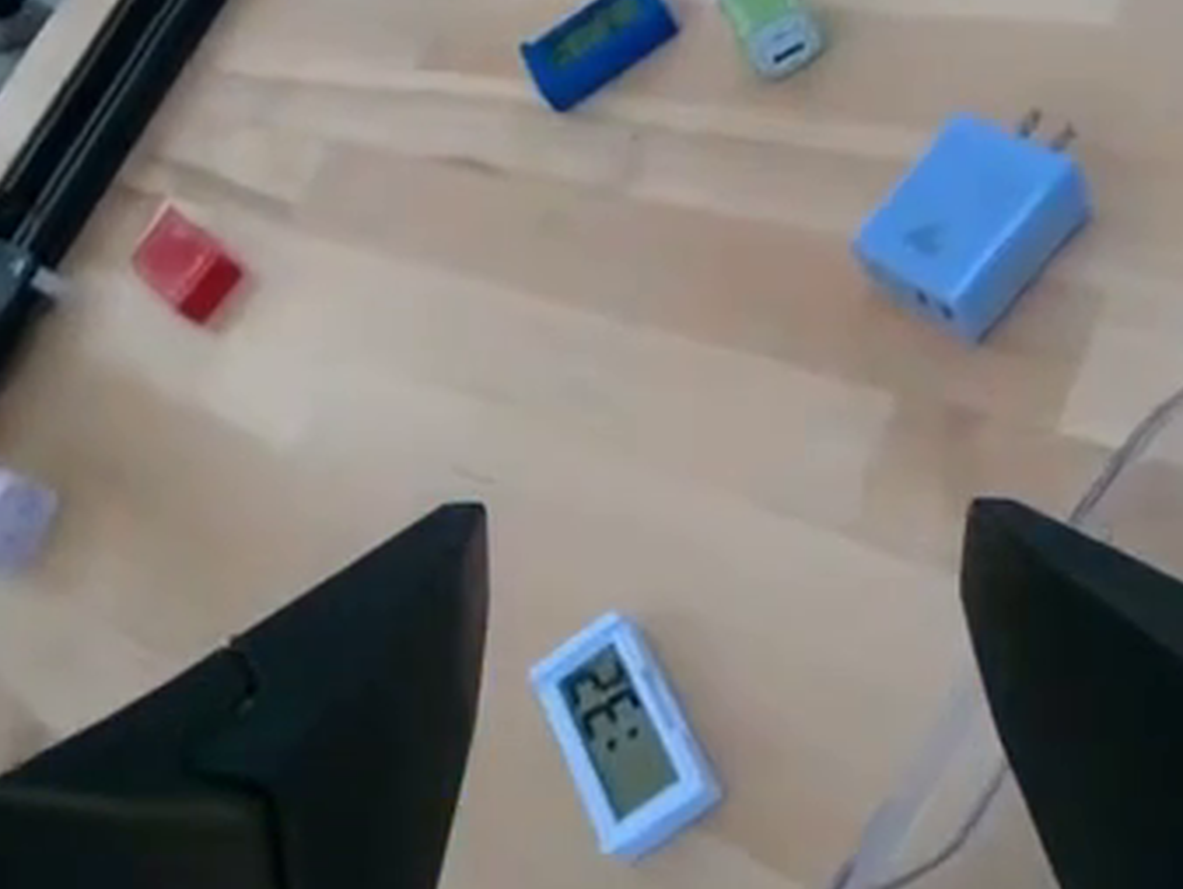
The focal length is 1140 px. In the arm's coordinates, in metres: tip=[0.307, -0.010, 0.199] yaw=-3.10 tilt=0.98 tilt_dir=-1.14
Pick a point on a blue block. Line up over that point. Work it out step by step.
Blue block: pixel (981, 211)
Spot straight below the gripper: (1119, 817)
Error right in the picture ~ -0.002 m
Error up in the picture ~ 0.163 m
Picture right, in the arm's axes = (cos(yaw), sin(yaw)) = (cos(-3.10), sin(-3.10)) = (-0.999, -0.042)
Picture up, in the arm's axes = (-sin(yaw), cos(yaw)) = (0.042, -0.999)
Move = error right * picture right + error up * picture up = -0.002 * (-0.999, -0.042) + 0.163 * (0.042, -0.999) = (0.009, -0.163) m
New position = tip + move = (0.307, -0.010) + (0.009, -0.163) = (0.316, -0.173) m
Distance to move = sqrt(0.009**2 + (-0.163)**2) = 0.163 m
Lined up before the move (within 0.02 m)? 0.163 >= 0.02, so no
